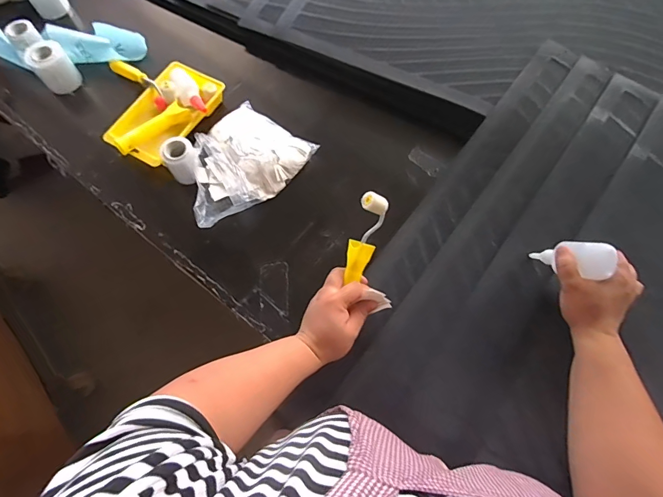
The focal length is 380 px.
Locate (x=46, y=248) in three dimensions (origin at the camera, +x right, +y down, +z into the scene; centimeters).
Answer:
(-107.3, -0.1, 144.4)

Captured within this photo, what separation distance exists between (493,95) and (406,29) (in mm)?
218

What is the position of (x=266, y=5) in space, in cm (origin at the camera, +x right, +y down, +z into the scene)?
(-13.3, -49.5, 78.3)

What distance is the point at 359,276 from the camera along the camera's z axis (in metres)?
0.550

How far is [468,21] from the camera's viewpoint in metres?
0.743

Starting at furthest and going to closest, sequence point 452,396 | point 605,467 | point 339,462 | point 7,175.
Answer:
point 7,175, point 452,396, point 605,467, point 339,462

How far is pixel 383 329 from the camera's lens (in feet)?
1.852

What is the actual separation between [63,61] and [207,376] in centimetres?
68.3

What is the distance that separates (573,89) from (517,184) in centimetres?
22.2

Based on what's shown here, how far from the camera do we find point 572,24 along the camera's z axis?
0.751 metres

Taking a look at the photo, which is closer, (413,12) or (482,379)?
(482,379)

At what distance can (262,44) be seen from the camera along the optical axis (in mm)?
787

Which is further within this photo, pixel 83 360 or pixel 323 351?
pixel 83 360

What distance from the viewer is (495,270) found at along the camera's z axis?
60.3 cm

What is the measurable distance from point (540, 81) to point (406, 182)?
31.3 centimetres

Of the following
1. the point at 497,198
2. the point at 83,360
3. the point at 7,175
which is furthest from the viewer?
the point at 7,175

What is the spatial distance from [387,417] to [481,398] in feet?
0.423

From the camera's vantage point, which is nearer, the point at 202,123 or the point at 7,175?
the point at 202,123

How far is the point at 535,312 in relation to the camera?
57.1cm

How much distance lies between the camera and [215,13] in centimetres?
80.7

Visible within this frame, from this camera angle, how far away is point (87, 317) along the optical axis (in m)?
1.465

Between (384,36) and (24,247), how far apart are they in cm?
148.7

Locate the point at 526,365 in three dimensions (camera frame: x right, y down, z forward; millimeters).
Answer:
(272, 164, 535)
